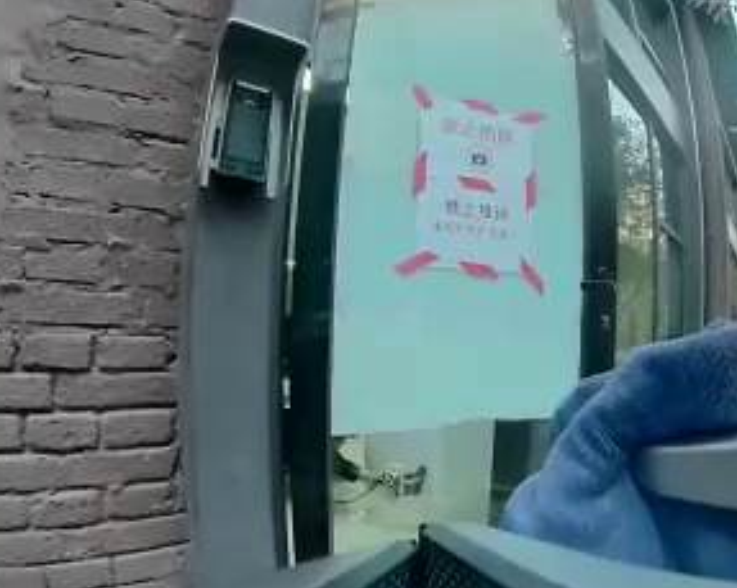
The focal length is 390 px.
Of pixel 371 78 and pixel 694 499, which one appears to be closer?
pixel 694 499

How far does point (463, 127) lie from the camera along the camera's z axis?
2.981 feet

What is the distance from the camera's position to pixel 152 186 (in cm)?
63.2

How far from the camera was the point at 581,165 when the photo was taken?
0.936 metres

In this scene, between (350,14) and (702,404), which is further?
(350,14)

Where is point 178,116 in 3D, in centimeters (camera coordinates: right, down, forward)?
(-34.3, -31.9, 65.5)

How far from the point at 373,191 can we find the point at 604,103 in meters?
0.732

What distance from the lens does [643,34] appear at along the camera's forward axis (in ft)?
7.877

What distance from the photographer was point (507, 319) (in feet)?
2.904

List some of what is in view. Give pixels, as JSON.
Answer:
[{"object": "glass door", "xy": [473, 191]}]

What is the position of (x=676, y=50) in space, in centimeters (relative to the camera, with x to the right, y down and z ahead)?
(281.0, -244.6, 273.7)

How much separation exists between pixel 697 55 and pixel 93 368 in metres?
5.041

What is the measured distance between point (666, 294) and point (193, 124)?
292.6 centimetres

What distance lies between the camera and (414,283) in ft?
2.847

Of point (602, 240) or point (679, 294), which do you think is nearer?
point (602, 240)

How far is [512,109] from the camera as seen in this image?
93.0cm

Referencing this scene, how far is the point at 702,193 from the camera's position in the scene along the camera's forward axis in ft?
8.681

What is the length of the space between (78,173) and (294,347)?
0.513 m
